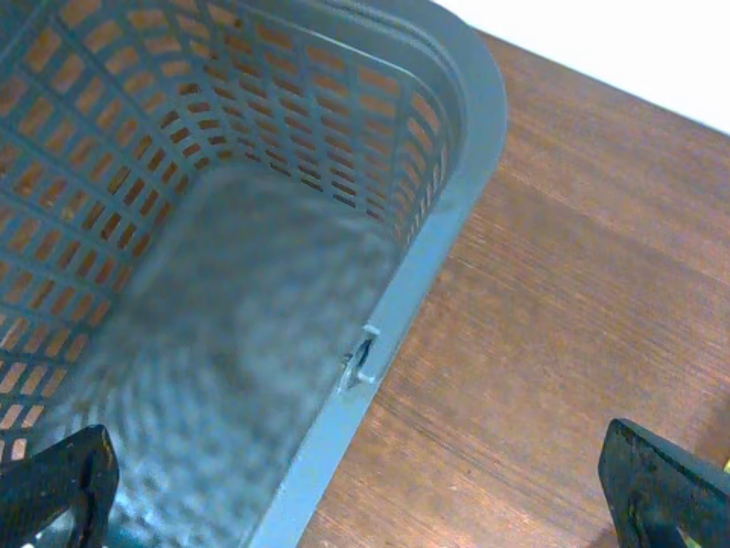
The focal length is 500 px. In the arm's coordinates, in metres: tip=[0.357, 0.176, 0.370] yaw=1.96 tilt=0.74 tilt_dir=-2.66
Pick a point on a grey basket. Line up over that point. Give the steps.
Grey basket: pixel (183, 174)
Where the gripper would land: (392, 423)
Gap right in the picture ≈ -0.202 m
Gap up in the picture ≈ 0.231 m
Picture right, in the arm's axes = (cos(yaw), sin(yaw)) = (cos(1.96), sin(1.96)) = (-0.379, 0.925)
Picture up, in the arm's axes = (-sin(yaw), cos(yaw)) = (-0.925, -0.379)
Move = gap right × picture right + gap up × picture up = -0.202 × (-0.379, 0.925) + 0.231 × (-0.925, -0.379) = (-0.137, -0.274) m
Target = tip + move = (0.357, 0.176) + (-0.137, -0.274) = (0.220, -0.098) m
Distance to move = √((-0.137)² + (-0.274)²) = 0.306 m
Already lined up (within 0.02 m)? 0.306 ≥ 0.02, so no
